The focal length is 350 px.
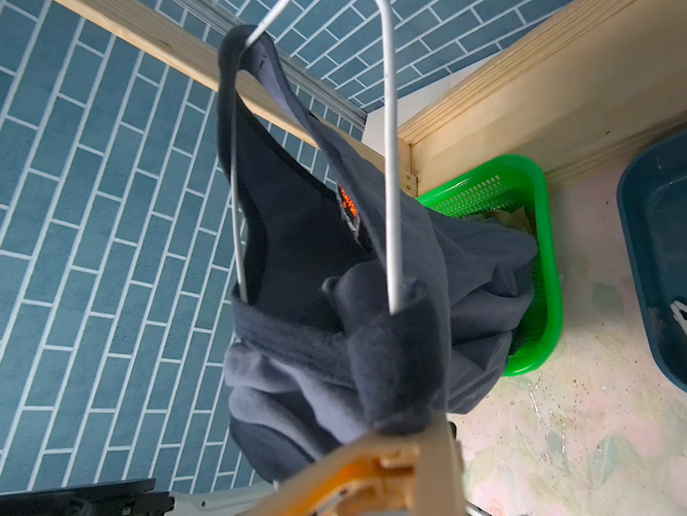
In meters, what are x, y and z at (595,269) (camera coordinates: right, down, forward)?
(0.317, 0.013, 0.395)

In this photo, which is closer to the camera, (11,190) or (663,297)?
(663,297)

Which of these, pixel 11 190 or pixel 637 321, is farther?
pixel 11 190

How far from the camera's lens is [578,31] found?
489 mm

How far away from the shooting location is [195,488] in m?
0.792

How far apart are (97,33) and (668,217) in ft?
3.013

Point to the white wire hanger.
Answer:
(389, 162)

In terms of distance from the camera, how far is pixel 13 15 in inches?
26.02

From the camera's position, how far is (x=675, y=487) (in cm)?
28.2

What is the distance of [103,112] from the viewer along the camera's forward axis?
0.719 metres

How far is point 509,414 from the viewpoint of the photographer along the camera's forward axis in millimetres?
437

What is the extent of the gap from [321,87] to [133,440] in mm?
817

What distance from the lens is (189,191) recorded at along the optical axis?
31.17 inches

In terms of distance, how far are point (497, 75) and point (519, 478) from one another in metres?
0.588

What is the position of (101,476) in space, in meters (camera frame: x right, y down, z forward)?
(-0.419, 0.365, 0.712)

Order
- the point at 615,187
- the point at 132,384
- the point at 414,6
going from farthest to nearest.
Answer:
1. the point at 132,384
2. the point at 414,6
3. the point at 615,187

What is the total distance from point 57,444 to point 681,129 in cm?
100.4

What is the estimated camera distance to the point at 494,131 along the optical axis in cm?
58.3
